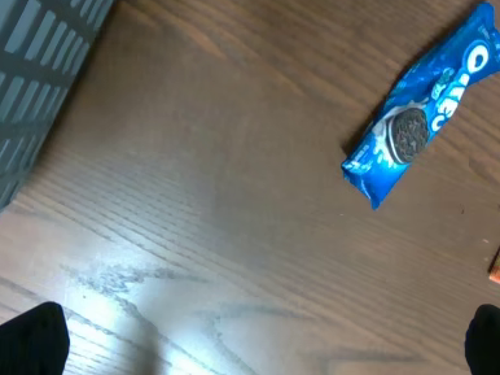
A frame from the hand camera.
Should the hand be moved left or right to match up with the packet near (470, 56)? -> right
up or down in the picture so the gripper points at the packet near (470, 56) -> up
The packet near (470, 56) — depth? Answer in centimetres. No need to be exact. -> 34 centimetres
